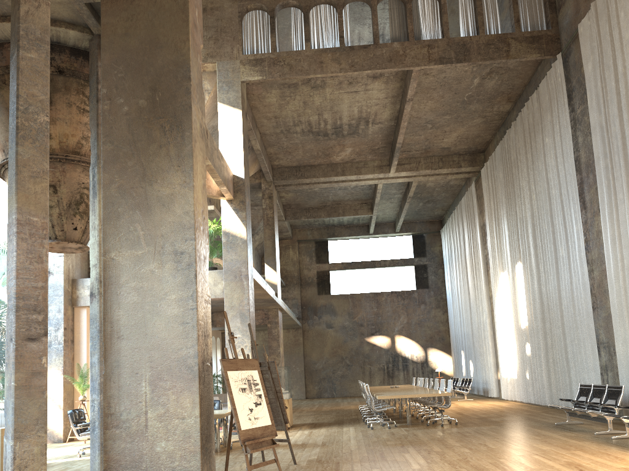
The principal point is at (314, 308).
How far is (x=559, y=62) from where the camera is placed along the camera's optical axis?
1300 cm

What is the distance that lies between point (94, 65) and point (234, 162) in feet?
19.2

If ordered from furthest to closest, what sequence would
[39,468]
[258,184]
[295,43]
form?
[258,184] > [295,43] > [39,468]

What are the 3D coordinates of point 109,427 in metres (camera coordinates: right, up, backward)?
(-2.25, -1.32, -5.94)

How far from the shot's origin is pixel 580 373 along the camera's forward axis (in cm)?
1294

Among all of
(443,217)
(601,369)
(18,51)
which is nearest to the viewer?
(18,51)

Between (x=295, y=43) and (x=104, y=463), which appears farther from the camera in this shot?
(x=295, y=43)

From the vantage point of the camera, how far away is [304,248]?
3024 cm

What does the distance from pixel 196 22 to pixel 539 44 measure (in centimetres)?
1007

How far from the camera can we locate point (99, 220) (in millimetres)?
7393

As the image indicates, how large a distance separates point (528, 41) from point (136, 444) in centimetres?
1319

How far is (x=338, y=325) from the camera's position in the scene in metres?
29.6

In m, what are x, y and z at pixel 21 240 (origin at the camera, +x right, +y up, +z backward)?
(-2.98, 0.69, -5.49)

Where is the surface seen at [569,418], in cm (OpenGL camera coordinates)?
(530, -229, -1122)

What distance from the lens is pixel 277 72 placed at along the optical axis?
13.7 meters

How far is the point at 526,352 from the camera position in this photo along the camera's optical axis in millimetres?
16573

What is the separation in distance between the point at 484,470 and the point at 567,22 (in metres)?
11.5

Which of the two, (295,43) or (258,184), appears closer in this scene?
(295,43)

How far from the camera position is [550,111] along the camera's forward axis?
13713 mm

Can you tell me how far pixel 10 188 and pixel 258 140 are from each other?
12.7 m

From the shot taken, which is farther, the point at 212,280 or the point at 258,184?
the point at 258,184

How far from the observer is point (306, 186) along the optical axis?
71.3ft

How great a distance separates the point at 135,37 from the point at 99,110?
148cm
